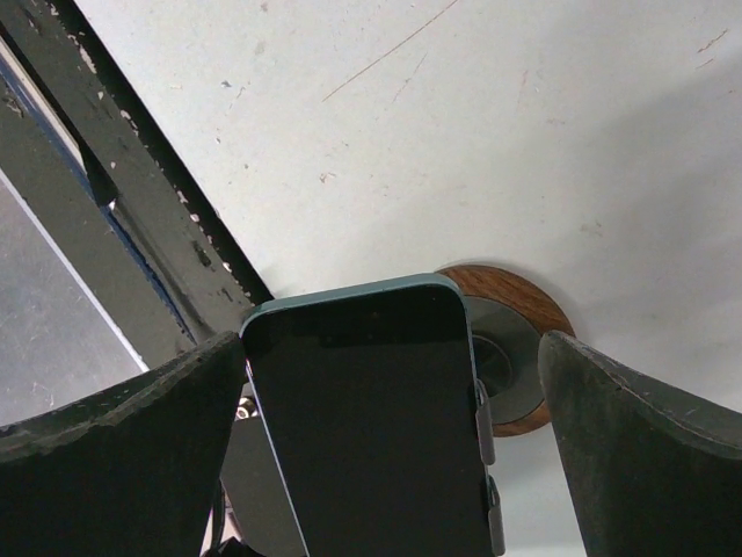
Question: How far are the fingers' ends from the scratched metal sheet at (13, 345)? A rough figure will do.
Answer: 0.41 metres

